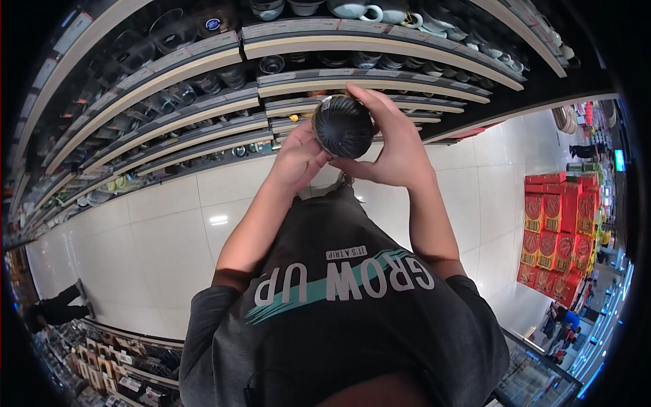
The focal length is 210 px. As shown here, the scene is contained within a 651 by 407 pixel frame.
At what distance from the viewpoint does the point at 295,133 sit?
30.1 centimetres

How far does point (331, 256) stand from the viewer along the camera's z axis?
0.27 meters

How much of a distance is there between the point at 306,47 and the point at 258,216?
1.094 feet

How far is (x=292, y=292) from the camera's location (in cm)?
21.2

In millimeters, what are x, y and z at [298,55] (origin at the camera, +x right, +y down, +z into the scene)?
(-55, -380, 400)

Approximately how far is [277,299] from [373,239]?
158mm

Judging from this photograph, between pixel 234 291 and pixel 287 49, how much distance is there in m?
0.44

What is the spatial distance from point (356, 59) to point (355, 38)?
17.7 cm

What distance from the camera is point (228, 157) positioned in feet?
3.83

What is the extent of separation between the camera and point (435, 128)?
101.5 cm

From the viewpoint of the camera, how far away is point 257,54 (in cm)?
29.9

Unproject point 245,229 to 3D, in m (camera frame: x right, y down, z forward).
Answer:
(-0.131, 0.032, 0.346)

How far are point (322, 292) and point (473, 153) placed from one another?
2032 mm

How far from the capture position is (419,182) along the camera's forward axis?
253 mm

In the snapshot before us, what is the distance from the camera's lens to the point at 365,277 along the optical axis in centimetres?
23.9

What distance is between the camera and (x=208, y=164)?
1152 millimetres

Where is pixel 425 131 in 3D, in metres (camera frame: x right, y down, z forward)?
(0.642, -0.493, 1.104)

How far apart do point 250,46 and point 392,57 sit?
1.218 ft
